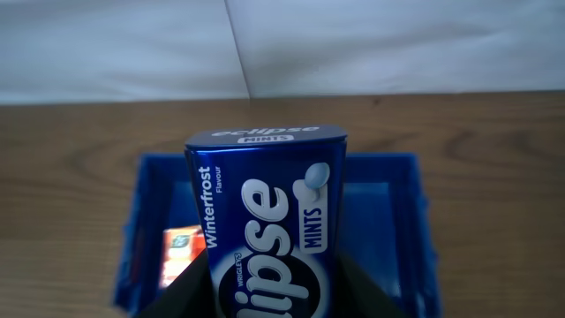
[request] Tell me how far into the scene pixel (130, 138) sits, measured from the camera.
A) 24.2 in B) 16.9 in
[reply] B) 16.9 in
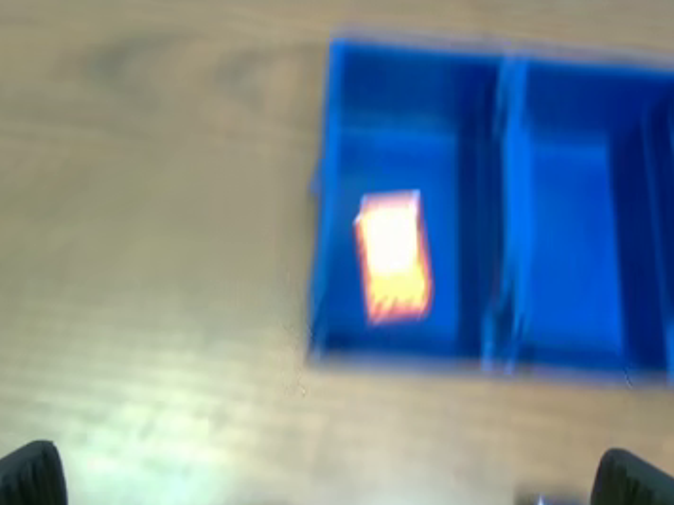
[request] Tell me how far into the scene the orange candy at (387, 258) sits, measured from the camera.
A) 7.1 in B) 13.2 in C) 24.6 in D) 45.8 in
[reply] B) 13.2 in
